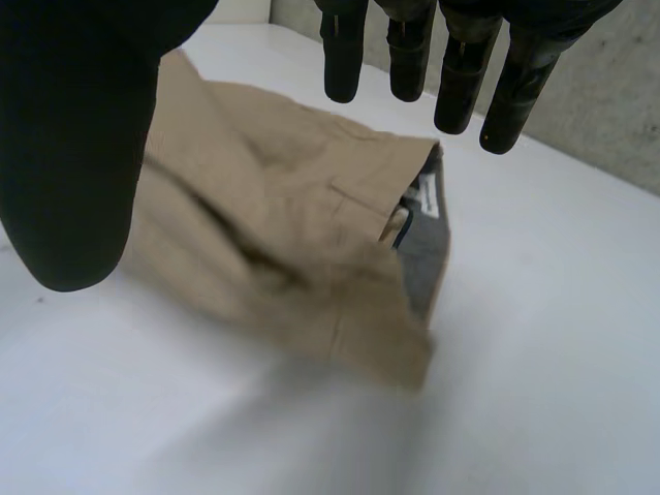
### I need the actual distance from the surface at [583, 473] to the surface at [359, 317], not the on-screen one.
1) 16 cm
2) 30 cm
1

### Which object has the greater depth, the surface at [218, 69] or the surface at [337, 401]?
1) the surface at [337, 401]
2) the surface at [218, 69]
2

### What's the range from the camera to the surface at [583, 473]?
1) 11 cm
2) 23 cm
2

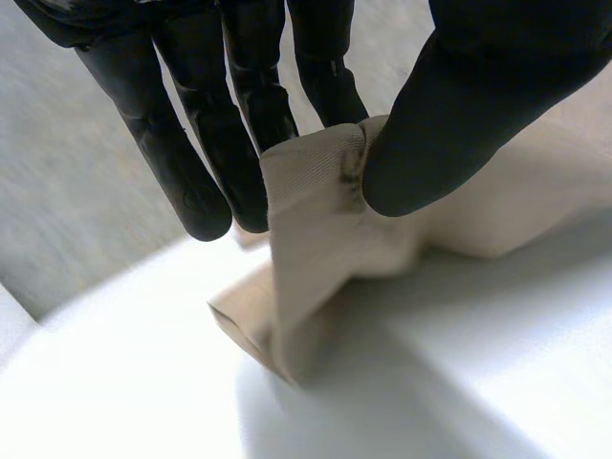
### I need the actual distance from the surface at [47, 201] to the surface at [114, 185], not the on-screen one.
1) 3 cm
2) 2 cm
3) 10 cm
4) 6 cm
3

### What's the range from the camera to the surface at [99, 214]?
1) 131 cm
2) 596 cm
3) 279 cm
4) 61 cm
4

